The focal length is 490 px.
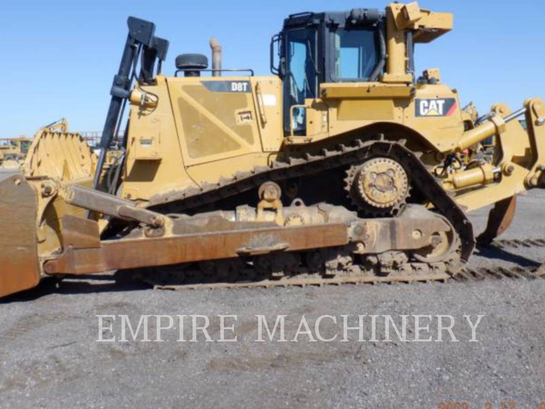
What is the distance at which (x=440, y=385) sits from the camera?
357cm

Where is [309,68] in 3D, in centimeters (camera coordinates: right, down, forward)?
(47, -172, 608)

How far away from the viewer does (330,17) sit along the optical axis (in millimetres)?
5923

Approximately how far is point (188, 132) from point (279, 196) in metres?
1.41

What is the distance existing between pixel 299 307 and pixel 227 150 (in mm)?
2103

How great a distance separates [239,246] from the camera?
5.36 m

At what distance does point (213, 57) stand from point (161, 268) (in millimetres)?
2969

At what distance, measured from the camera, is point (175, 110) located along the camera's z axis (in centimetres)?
594

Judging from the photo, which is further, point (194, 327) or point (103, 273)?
point (103, 273)

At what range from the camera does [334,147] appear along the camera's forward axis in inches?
226

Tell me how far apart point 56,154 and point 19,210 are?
1668 millimetres

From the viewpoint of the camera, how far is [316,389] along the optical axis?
358 cm

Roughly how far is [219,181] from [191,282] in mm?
1252

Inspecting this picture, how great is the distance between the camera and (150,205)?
5678mm

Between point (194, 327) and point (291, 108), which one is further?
point (291, 108)

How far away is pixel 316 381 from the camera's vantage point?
3682 millimetres

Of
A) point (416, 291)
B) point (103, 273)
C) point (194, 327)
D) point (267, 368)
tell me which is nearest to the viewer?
point (267, 368)

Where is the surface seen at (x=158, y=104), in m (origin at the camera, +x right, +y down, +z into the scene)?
(-1.39, -1.22, 5.90)

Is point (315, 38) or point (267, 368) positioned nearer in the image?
point (267, 368)

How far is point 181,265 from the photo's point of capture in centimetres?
580

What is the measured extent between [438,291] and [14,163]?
30.6m

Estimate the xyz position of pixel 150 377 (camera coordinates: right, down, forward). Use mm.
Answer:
(-936, 1330, 3786)

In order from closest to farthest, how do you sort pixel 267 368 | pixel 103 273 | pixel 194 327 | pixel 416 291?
pixel 267 368
pixel 194 327
pixel 416 291
pixel 103 273
